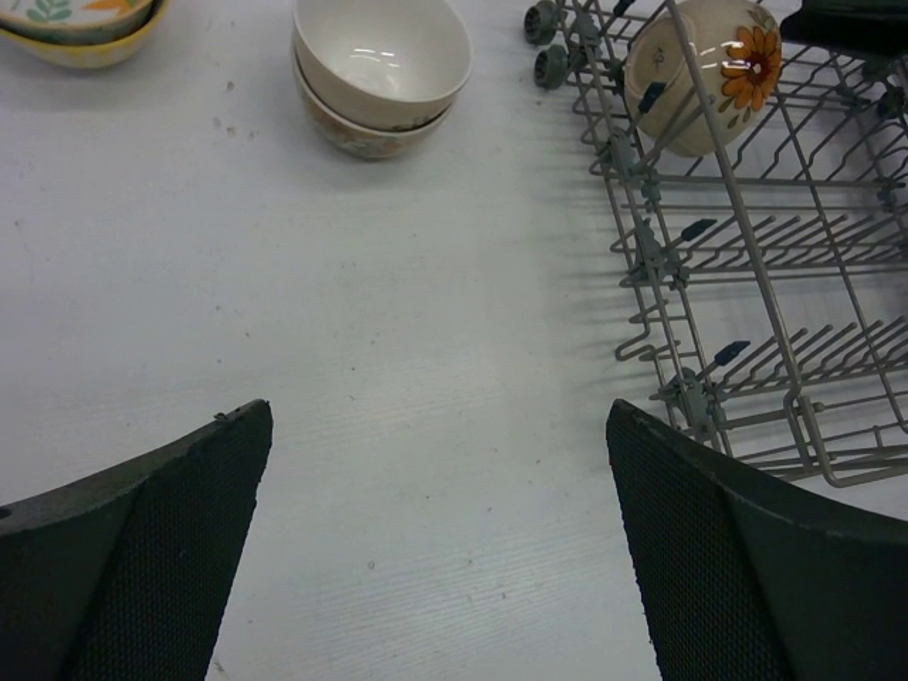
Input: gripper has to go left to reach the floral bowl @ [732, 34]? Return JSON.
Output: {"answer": false}
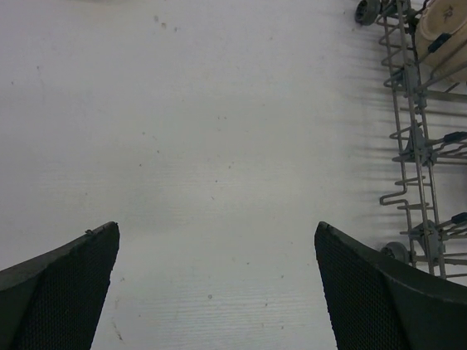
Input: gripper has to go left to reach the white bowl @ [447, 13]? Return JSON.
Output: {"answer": false}
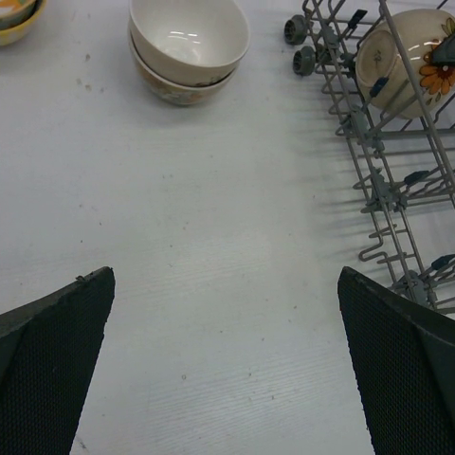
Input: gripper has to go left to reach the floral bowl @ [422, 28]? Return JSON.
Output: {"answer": false}
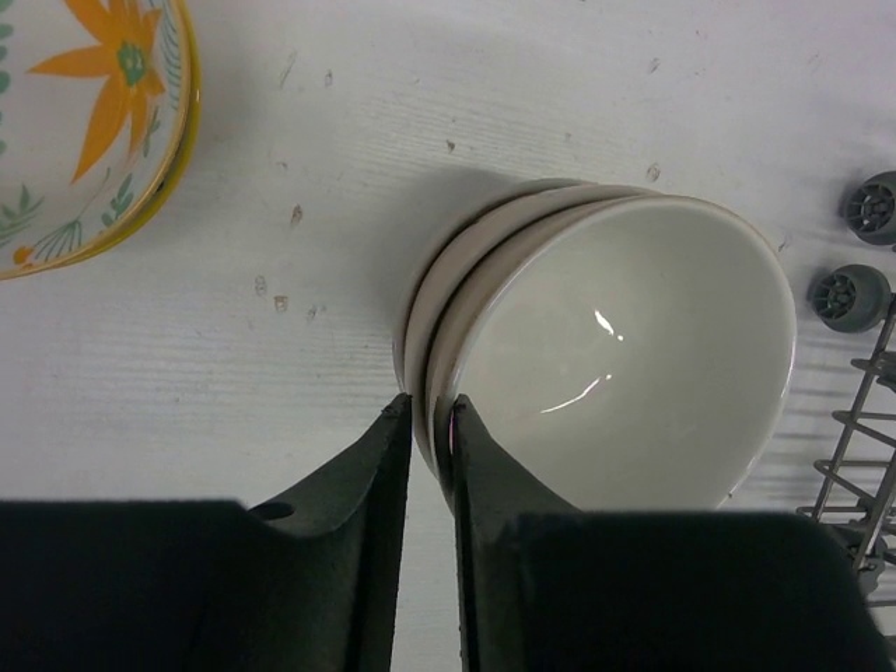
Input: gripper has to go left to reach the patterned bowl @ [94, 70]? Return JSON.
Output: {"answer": true}
